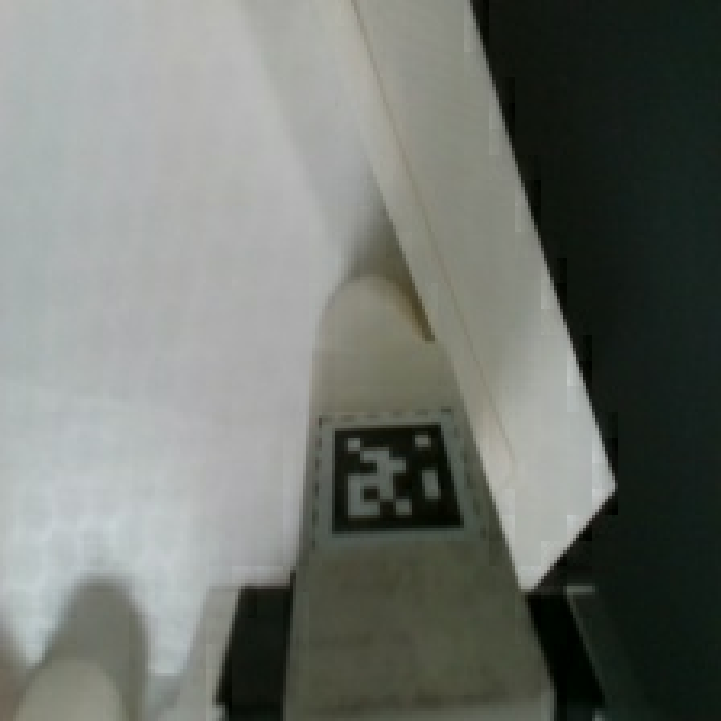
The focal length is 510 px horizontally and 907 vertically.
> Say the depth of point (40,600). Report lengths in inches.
6.0in
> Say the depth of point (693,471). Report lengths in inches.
6.6in
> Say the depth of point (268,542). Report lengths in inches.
6.2in
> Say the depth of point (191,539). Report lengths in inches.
6.1in
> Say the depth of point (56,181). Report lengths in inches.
5.2in
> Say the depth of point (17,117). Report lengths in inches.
5.1in
